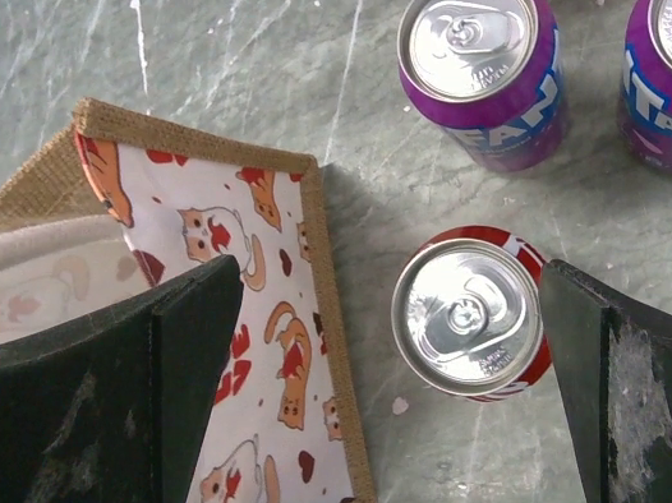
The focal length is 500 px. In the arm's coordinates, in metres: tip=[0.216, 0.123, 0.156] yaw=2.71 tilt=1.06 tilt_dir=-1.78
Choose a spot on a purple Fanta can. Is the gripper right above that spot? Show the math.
Purple Fanta can: pixel (478, 40)
Where the gripper would land: (435, 266)
Offset right in the picture ≈ 0.017 m
Offset up in the picture ≈ 0.084 m
Picture right, in the arm's axes = (cos(yaw), sin(yaw)) = (cos(2.71), sin(2.71)) = (-0.908, 0.418)
Picture up, in the arm's axes = (-sin(yaw), cos(yaw)) = (-0.418, -0.908)
Move = offset right · picture right + offset up · picture up = 0.017 · (-0.908, 0.418) + 0.084 · (-0.418, -0.908) = (-0.051, -0.069) m
New position = tip + move = (0.216, 0.123) + (-0.051, -0.069) = (0.165, 0.054) m
Distance to move = √((-0.051)² + (-0.069)²) = 0.086 m
Lined up (within 0.02 m)? 0.086 ≥ 0.02, so no
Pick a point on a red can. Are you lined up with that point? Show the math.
Red can: pixel (466, 317)
Where the gripper would land: (435, 266)
Offset right in the picture ≈ 0.010 m
Offset up in the picture ≈ -0.017 m
Picture right, in the arm's axes = (cos(yaw), sin(yaw)) = (cos(2.71), sin(2.71)) = (-0.908, 0.418)
Picture up, in the arm's axes = (-sin(yaw), cos(yaw)) = (-0.418, -0.908)
Move = offset right · picture right + offset up · picture up = 0.010 · (-0.908, 0.418) + (-0.017) · (-0.418, -0.908) = (-0.002, 0.020) m
New position = tip + move = (0.216, 0.123) + (-0.002, 0.020) = (0.214, 0.143) m
Distance to move = √((-0.002)² + 0.020²) = 0.02010 m
Lined up (within 0.02 m)? 0.02010 ≥ 0.02, so no
